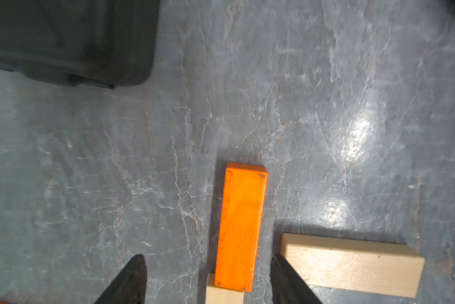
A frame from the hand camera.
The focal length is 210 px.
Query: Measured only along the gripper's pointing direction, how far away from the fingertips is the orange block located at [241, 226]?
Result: 52 millimetres.
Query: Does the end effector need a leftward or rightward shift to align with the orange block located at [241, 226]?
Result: Right.
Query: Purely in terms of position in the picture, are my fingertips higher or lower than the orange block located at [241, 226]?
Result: Lower.
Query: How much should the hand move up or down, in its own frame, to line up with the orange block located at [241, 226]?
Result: 26 millimetres down.
